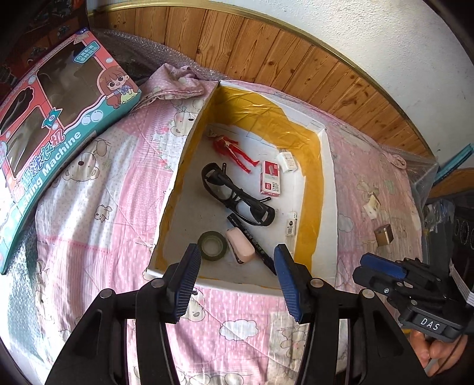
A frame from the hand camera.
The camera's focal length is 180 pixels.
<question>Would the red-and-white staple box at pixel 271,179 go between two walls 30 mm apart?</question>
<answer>nope</answer>
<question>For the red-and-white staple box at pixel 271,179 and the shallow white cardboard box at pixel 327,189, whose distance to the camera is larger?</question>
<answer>the red-and-white staple box</answer>
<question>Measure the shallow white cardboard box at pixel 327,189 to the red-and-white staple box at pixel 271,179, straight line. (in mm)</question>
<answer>118 mm</answer>
